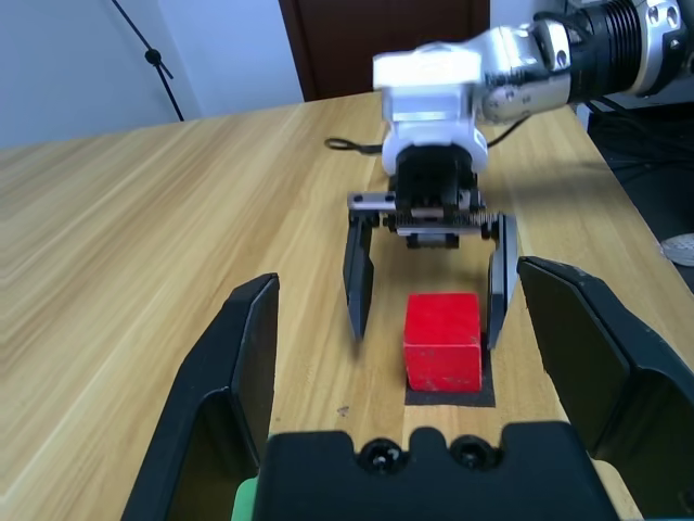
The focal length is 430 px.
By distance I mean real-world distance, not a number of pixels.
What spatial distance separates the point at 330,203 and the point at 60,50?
53.04 inches

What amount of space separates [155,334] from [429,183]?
0.24m

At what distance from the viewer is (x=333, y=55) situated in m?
1.74

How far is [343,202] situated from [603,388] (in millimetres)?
375

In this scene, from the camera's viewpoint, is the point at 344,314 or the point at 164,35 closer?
the point at 344,314

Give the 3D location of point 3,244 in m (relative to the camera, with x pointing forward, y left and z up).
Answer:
(0.510, 0.415, 0.019)

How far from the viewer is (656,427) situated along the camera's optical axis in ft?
0.23

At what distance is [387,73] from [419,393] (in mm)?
182

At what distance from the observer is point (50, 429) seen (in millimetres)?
274

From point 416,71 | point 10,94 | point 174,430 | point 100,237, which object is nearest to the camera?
point 174,430

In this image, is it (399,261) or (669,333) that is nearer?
(669,333)

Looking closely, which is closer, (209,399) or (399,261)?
(209,399)

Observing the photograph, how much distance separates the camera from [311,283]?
1.137 ft

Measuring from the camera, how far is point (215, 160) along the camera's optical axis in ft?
2.00

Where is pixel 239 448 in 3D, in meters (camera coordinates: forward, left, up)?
(0.082, 0.021, -0.036)

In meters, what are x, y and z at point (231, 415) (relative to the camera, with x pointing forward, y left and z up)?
(0.078, 0.021, -0.028)

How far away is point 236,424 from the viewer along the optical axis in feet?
0.26

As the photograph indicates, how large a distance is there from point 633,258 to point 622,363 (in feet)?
0.91

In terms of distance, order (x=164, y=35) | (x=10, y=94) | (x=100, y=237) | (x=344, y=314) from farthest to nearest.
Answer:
(x=164, y=35), (x=10, y=94), (x=100, y=237), (x=344, y=314)

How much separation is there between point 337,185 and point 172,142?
1.247ft

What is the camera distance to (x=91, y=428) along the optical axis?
0.27 meters

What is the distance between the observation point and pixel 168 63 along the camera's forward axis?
5.911 feet

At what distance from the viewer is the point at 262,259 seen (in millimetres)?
386
